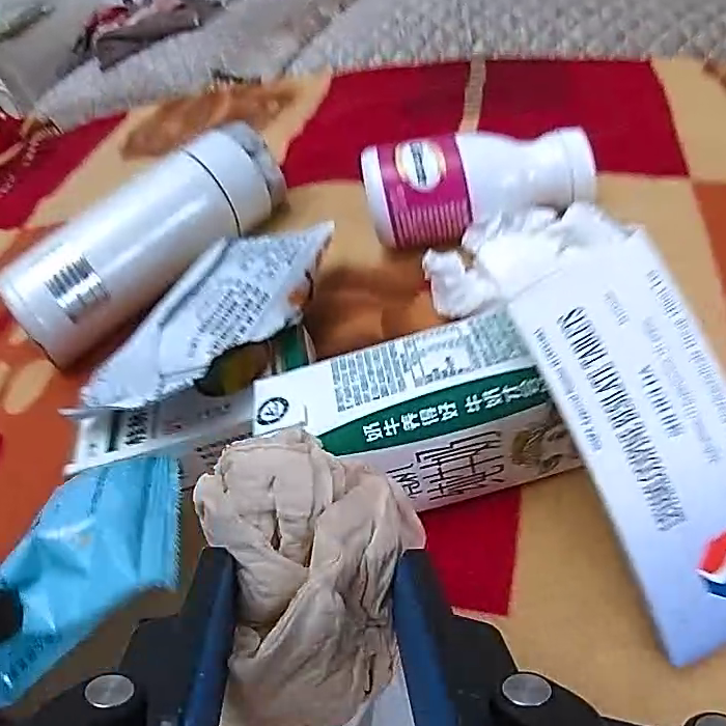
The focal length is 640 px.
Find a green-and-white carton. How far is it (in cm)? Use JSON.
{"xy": [422, 409], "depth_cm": 17.5}
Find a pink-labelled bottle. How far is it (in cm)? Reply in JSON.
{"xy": [464, 186], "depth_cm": 26.6}
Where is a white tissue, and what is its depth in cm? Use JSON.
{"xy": [515, 253], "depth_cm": 15.4}
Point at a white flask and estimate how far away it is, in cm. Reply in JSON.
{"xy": [142, 243], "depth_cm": 31.7}
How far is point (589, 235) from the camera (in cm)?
23.5
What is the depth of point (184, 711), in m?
0.076
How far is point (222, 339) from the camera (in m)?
0.218
